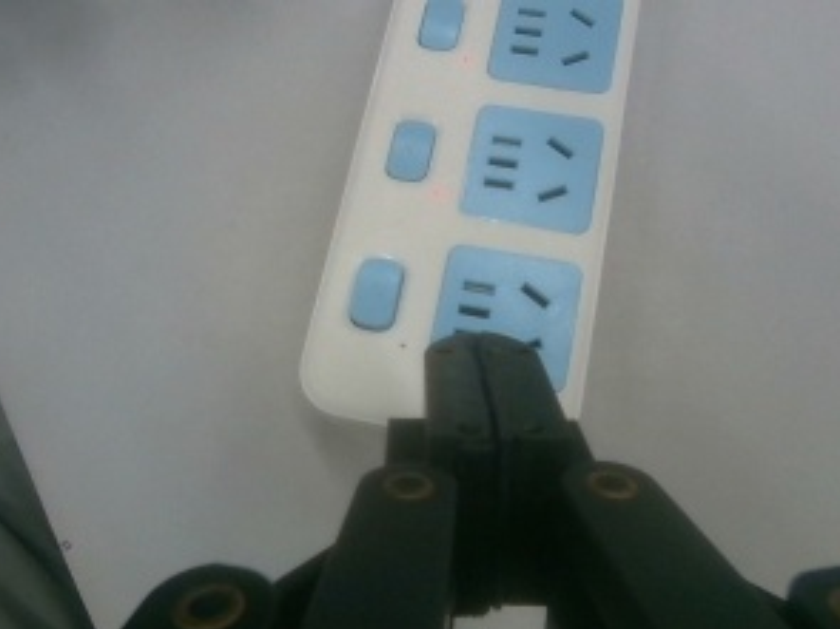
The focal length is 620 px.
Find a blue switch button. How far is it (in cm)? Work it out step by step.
Pixel: (382, 274)
Edge pixels: (367, 329), (384, 260)
Size in the image = √((384 − 367)² + (329 − 260)²) = 71 px
Actual size ≈ 1.8 cm
Depth = focal length × actual size ÷ size in the image = 620 × 1.8 ÷ 71 = 15.7 cm
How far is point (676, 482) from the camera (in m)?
0.169
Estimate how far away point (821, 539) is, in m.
0.163
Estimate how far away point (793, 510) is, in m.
0.166
